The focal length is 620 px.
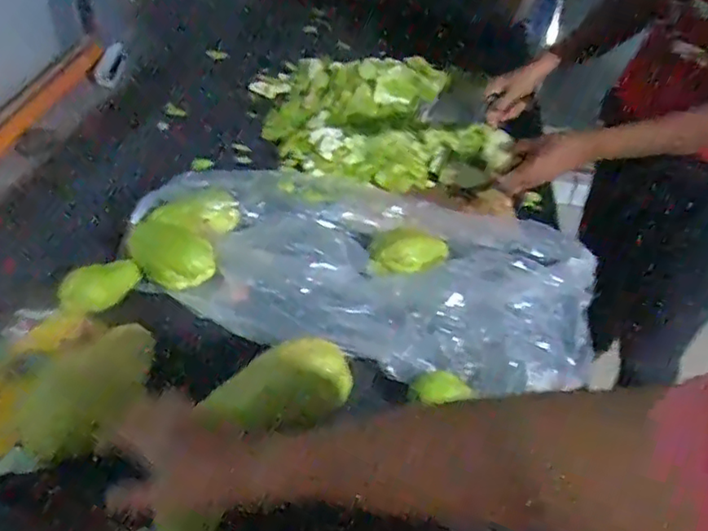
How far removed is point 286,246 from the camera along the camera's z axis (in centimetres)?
75.3

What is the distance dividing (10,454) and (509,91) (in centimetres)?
77.9

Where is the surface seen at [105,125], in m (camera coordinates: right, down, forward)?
(-0.440, -0.249, 1.087)

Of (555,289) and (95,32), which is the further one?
(95,32)

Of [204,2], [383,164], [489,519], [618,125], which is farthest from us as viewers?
[204,2]

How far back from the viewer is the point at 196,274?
763 mm

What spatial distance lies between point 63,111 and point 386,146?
56.9cm

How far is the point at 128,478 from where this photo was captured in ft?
1.813

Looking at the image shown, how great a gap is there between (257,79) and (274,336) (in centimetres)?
72.6

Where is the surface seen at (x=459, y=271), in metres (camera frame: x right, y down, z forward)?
(0.128, 0.007, 0.749)

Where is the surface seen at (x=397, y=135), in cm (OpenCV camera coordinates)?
(7.4, -22.1, 105.1)

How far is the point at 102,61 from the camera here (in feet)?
3.582

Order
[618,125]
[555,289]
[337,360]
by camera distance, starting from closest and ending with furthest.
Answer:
[337,360] < [555,289] < [618,125]

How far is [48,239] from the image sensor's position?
759 mm

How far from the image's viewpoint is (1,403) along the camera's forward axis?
614 mm

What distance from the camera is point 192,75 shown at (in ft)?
3.493

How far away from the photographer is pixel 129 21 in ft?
3.386

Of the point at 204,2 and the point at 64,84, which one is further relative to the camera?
the point at 204,2

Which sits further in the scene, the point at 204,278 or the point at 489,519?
the point at 204,278

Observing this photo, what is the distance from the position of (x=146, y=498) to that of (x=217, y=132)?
2.189ft

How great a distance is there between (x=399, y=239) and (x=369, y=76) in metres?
0.448

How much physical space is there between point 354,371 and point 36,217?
446 mm

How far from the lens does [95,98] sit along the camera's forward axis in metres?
1.077
